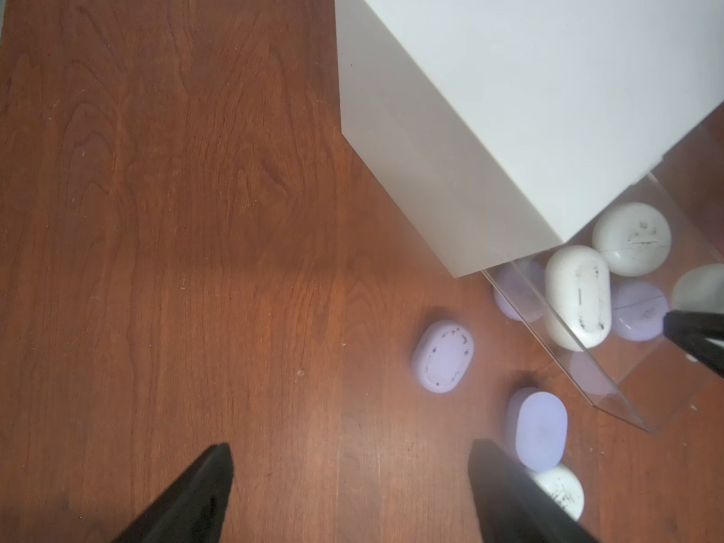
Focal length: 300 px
* **distance between the point at (57, 161) and the point at (482, 371) (inches):** 17.1
* **depth reading for the point at (644, 311) (inches):** 10.6
* **farther from lens, the point at (644, 134) or the point at (200, 443):** point at (200, 443)
* **the point at (57, 161) z-depth (inches):** 11.0
* **real distance the point at (200, 443) to the point at (310, 311) (inches):** 5.6
